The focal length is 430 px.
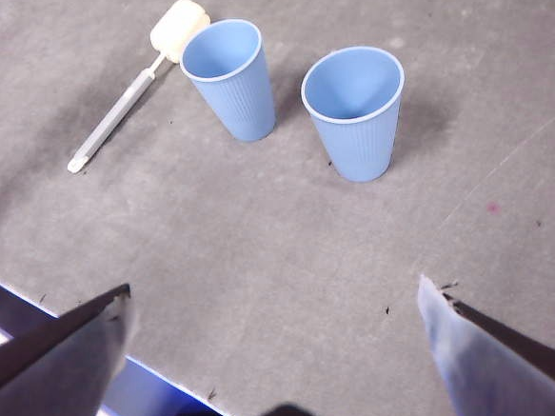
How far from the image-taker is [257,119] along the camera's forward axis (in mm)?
456

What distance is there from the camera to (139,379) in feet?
1.248

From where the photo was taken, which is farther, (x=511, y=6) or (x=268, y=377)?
(x=511, y=6)

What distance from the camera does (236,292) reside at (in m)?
0.400

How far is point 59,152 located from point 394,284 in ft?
1.472

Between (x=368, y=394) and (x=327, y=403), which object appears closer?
(x=368, y=394)

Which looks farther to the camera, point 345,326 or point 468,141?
point 468,141

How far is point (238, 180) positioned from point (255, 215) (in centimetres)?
5.1

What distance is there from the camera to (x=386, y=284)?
36.8 cm

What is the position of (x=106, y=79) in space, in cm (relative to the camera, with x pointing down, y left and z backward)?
(-18.1, 24.1, -61.2)

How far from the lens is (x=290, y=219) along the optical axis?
424 millimetres

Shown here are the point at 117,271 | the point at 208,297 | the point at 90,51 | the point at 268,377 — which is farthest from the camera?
the point at 90,51

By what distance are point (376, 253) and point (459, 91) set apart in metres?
0.200

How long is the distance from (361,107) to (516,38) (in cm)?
20.1

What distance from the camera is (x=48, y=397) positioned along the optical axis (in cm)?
5.4

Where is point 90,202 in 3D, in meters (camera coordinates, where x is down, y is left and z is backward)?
(-0.007, 0.217, -0.503)

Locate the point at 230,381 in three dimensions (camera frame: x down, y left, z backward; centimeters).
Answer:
(3.2, 0.9, -7.9)

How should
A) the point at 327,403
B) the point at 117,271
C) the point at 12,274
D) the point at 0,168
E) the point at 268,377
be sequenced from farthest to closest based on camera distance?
the point at 0,168 → the point at 12,274 → the point at 117,271 → the point at 268,377 → the point at 327,403

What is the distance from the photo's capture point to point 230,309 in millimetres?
393

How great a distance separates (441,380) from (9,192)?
53.3cm

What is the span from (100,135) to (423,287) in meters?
0.514

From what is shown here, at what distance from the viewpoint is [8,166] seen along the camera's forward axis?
57.2 cm

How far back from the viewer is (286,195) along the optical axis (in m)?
0.440
